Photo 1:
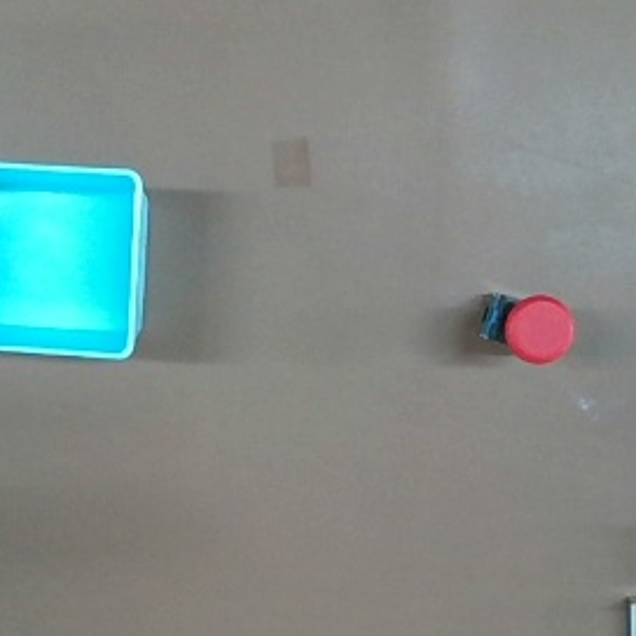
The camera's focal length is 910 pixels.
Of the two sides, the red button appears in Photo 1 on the right.
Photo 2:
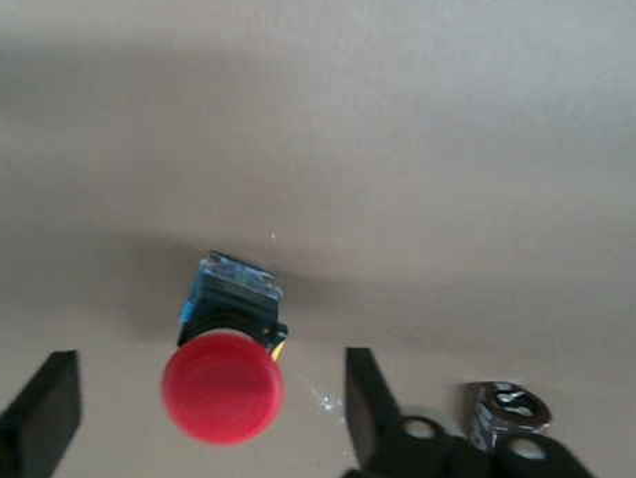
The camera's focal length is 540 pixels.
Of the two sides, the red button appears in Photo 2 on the left.
